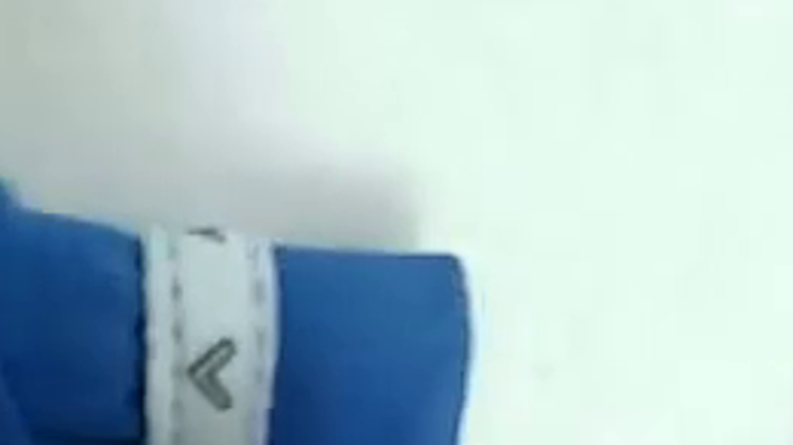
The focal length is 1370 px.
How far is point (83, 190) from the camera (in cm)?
12.1
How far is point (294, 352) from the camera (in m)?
0.116
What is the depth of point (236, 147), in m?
0.121
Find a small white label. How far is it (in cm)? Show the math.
Position in the image: (208, 275)
Endpoints: (147, 385), (269, 385)
Size in pixels = 269 - 147 = 122 px
Physical size ~ 1.0 cm
Distance = focal length * physical size / size in pixels = 1370 * 1.0 / 122 = 11.2 cm
